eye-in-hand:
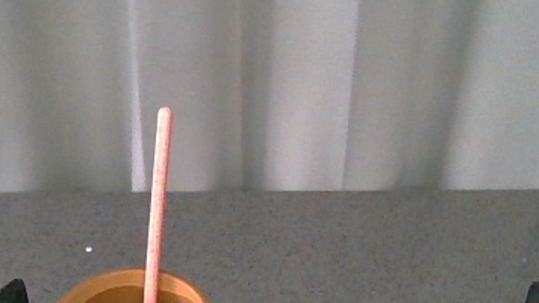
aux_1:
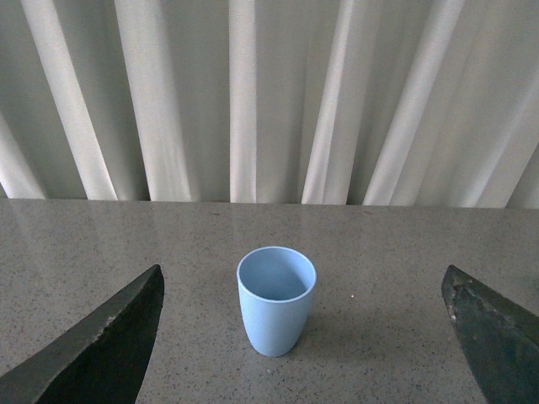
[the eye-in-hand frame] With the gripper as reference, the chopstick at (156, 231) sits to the left.
